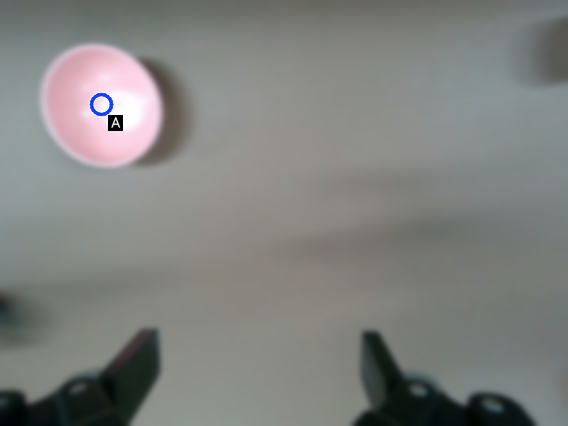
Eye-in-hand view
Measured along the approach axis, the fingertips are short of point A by 29.4 cm.
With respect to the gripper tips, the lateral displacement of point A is 22.3 cm left.
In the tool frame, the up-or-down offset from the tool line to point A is 16.8 cm up.
